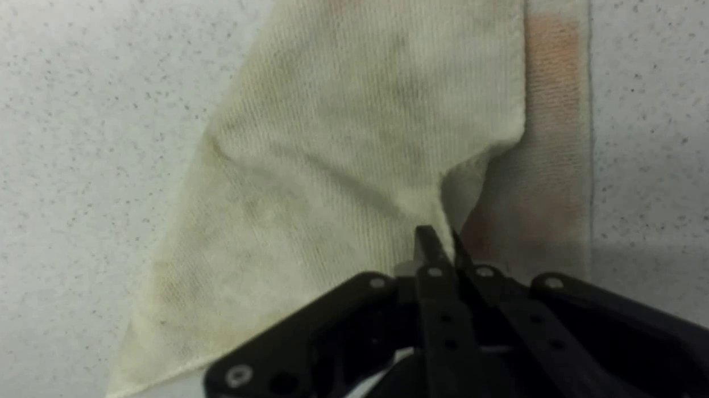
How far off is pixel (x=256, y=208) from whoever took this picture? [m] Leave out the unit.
0.204
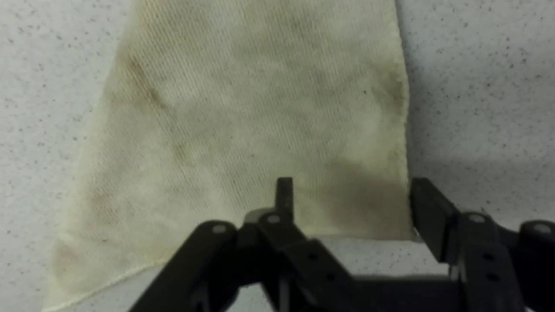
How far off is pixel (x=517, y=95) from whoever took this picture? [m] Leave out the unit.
0.199
